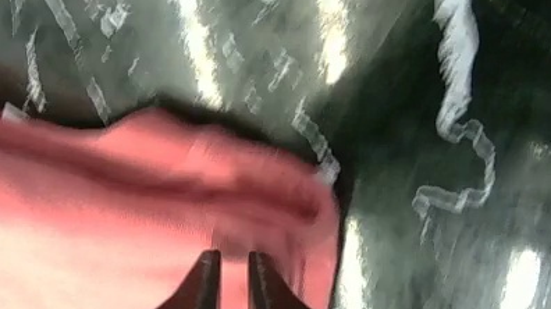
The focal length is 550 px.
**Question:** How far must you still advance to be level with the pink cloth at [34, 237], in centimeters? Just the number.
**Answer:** 2.0

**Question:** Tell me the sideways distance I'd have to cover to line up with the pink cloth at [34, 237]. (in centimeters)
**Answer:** left: 6.4

